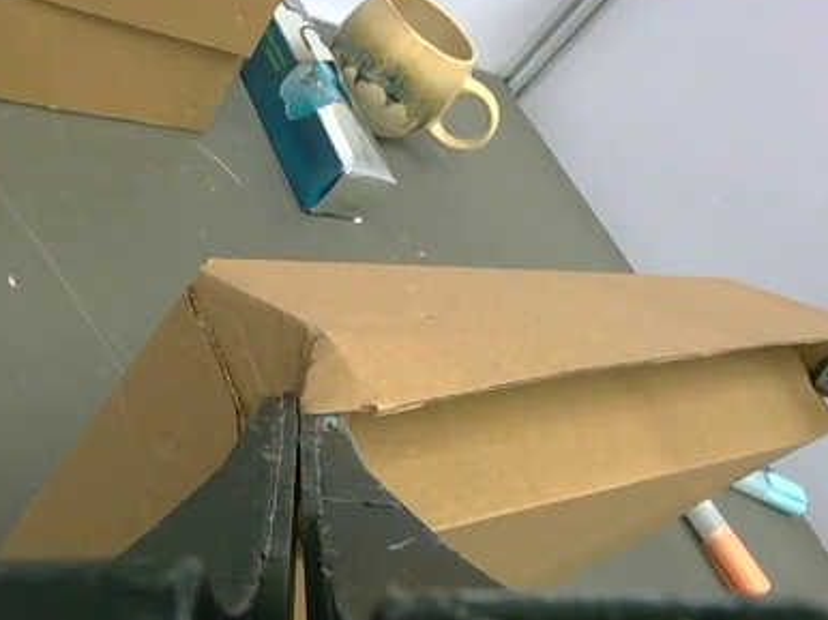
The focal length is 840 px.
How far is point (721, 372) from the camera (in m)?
0.267
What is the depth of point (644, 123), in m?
0.832
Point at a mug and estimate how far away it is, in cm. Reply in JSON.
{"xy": [404, 54], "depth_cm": 58.0}
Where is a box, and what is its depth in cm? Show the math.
Location: (337, 172)
Opposite edges: (267, 134), (346, 95)
Span in the image = √((346 − 267)² + (134 − 95)²) = 88 px
Real span ≈ 5.8 cm
Distance from the camera = focal length × real span / span in the image = 840 × 5.8 / 88 = 55.4 cm
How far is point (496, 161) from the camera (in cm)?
74.3
